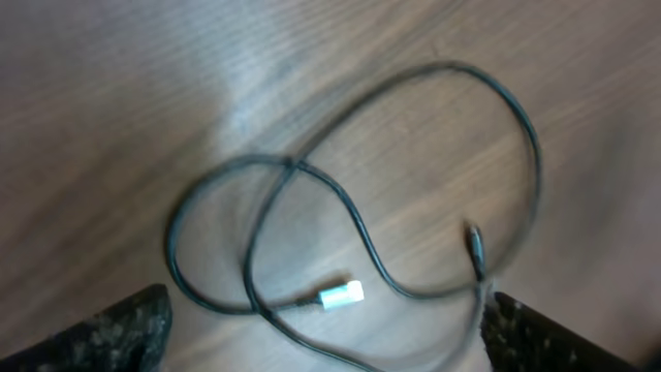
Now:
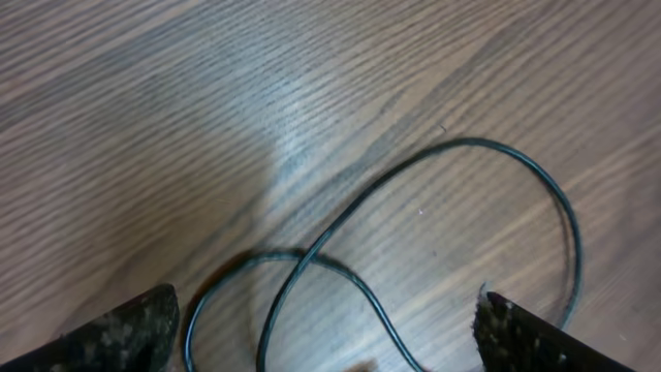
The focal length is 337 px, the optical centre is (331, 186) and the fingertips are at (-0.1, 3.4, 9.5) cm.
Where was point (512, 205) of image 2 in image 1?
[485, 133]
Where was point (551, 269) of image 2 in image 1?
[511, 196]
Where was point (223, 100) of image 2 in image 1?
out of view
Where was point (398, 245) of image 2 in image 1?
[380, 161]
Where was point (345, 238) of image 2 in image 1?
[332, 149]
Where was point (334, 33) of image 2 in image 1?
out of view
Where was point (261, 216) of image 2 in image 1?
[252, 117]
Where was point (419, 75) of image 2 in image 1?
out of view
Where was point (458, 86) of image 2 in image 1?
[452, 7]
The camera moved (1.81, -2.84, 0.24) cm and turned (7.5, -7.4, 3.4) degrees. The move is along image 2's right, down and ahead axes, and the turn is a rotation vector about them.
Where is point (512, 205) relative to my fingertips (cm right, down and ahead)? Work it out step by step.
Same point in image 1: (485, 133)
Lens distortion: small
Without the rotation = (485, 133) rotated by (-7.5, 7.4, -3.4) degrees = (536, 165)
Parallax in y = 165 − 205 = -40 px
Pixels from centre = 165 − 186 = -21 px
Depth = (focal length × move down − pixels from centre × move ahead) ÷ parallax = (337 × (-2.84) − (-21) × 0.24) ÷ (-40) = (-957.08 − (-5.04)) ÷ (-40) = -952.04 ÷ (-40) = 23.8 cm
Right of the camera = (x − centre x) × depth ÷ focal length = (512 − 331) × 23.8 ÷ 337 = 12.8 cm
Down from the camera = (y − centre y) × depth ÷ focal length = (205 − 186) × 23.8 ÷ 337 = 1.3 cm
From the fingertips = (right, down, depth) − fingertips = (12.8, 1.3, 23.8) − (-0.1, 3.4, 9.5) = (12.9, -2.1, 14.3) cm
Would closing now pinch that exact spot? no
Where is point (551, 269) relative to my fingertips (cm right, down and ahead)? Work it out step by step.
Same point in image 1: (511, 196)
Lens distortion: small
Without the rotation = (511, 196) rotated by (-7.5, 7.4, -3.4) degrees = (576, 230)
Parallax in y = 230 − 269 = -39 px
Pixels from centre = 230 − 186 = 44 px
Depth = (focal length × move down − pixels from centre × move ahead) ÷ parallax = (337 × (-2.84) − 44 × 0.24) ÷ (-39) = (-957.08 − 10.56) ÷ (-39) = -967.64 ÷ (-39) = 24.8 cm
Right of the camera ≈ 16.4 cm
Down from the camera ≈ 6.1 cm
From the fingertips = (right, down, depth) − fingertips = (16.4, 6.1, 24.8) − (-0.1, 3.4, 9.5) = (16.5, 2.7, 15.3) cm
Would closing now pinch that exact spot? no
